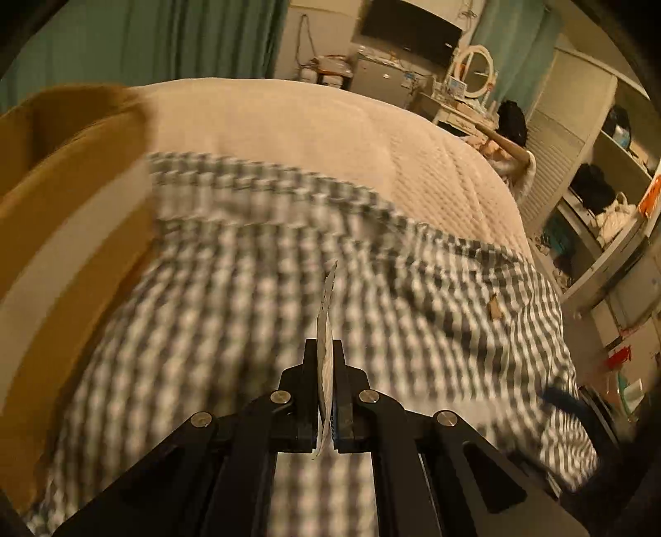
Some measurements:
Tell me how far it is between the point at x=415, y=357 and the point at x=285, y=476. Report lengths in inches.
5.4 in

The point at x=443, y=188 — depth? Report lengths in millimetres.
287 mm

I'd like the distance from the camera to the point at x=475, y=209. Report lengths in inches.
11.2 in

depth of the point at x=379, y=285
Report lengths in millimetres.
214 mm

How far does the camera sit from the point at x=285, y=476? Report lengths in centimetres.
12.1 cm

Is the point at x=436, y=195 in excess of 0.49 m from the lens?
no

